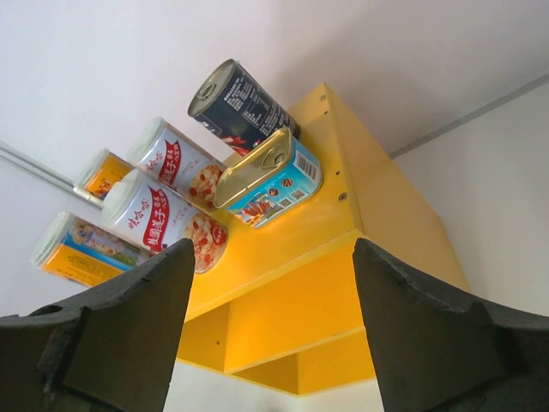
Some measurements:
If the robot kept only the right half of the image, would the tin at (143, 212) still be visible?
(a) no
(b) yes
(a) no
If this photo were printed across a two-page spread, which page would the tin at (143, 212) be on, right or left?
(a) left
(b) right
(a) left
